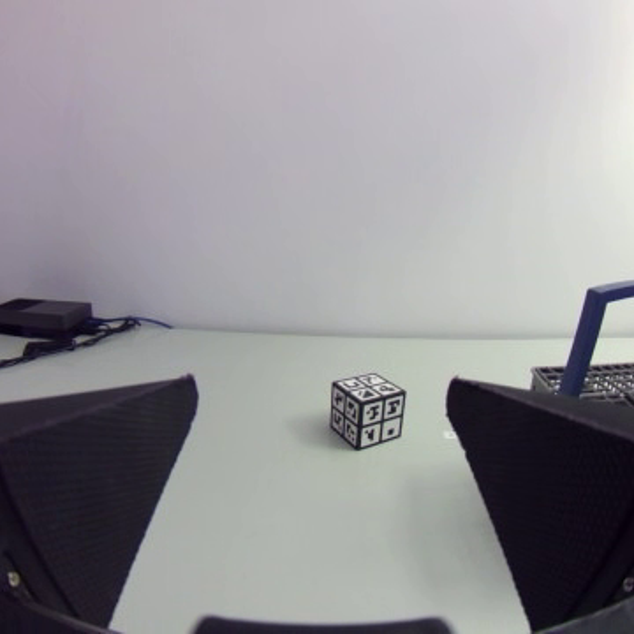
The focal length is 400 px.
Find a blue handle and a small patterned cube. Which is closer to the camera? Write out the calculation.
Blue handle: at (606, 293), depth ≈ 23.5 cm
Small patterned cube: at (367, 398), depth ≈ 40.3 cm
Comparison: 23.5 < 40.3
Answer: blue handle
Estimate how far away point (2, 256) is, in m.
0.818
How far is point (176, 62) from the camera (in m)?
0.716
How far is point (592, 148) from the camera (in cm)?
71.9
